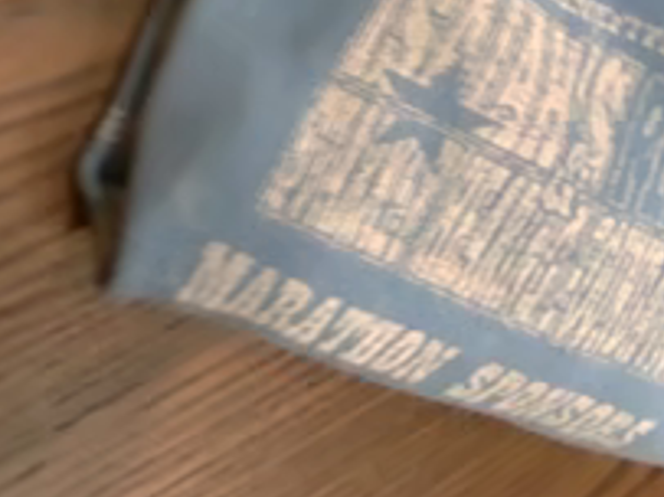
Find the distance between the point at <632, 266> and the camera.
1. 0.21 m 2. 0.05 m 3. 0.42 m 4. 0.11 m
1.

Where along the depth axis is the point at <479, 27>, counting from the camera?
1. 0.11 m 2. 0.19 m 3. 0.04 m 4. 0.06 m
2.

Please report the distance between the lens and the point at <420, 53>.
1. 0.18 m 2. 0.05 m 3. 0.03 m 4. 0.10 m
1.

